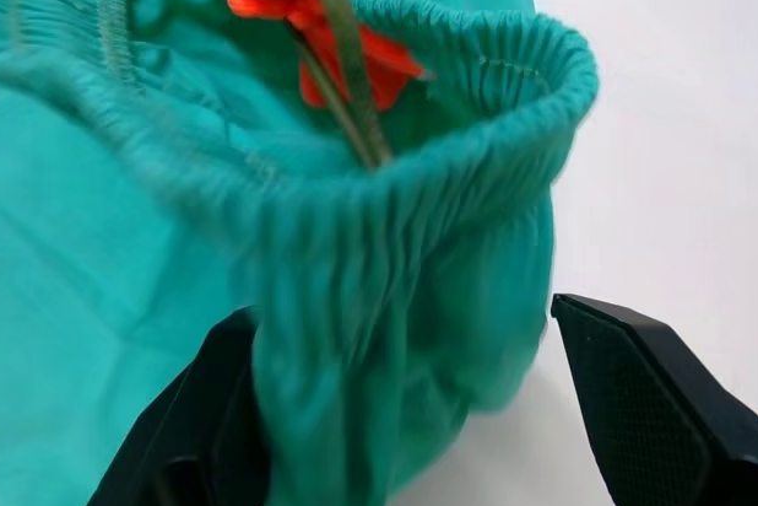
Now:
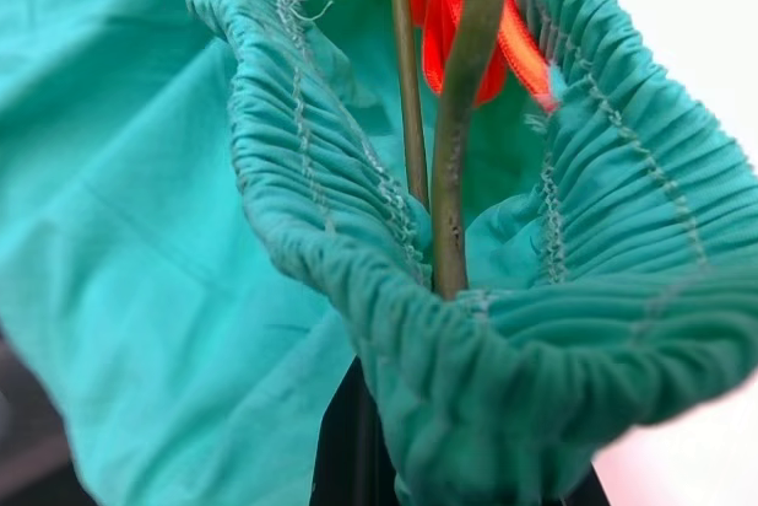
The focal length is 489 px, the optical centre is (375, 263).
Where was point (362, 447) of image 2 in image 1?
on the gripper
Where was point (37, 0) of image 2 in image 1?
out of view
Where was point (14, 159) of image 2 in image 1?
out of view
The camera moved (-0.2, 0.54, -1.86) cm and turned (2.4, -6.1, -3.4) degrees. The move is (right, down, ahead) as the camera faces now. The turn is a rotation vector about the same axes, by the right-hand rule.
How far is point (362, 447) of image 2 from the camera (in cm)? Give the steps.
In image 1: it moves with the camera, so can't triangulate
Depth ≈ 6.2 cm
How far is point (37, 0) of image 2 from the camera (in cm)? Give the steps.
In image 1: out of view, so can't triangulate
Depth ≈ 15.1 cm
